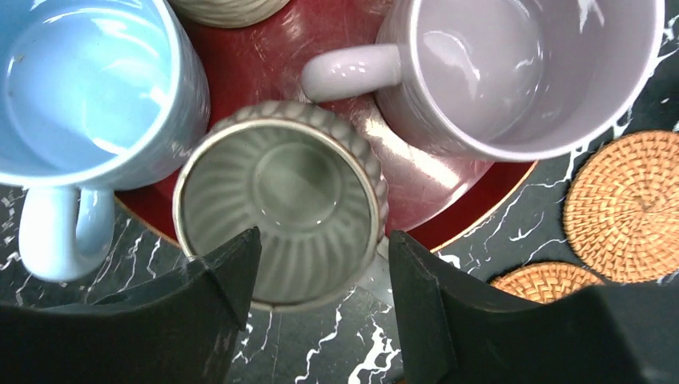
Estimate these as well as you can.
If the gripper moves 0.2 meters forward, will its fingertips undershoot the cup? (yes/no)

No.

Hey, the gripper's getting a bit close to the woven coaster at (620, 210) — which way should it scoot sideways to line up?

Right.

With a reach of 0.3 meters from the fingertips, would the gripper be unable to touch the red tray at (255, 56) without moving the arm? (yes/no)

No.

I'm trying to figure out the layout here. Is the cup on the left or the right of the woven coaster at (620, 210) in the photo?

Left.

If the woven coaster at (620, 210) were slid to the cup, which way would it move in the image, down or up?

Up.

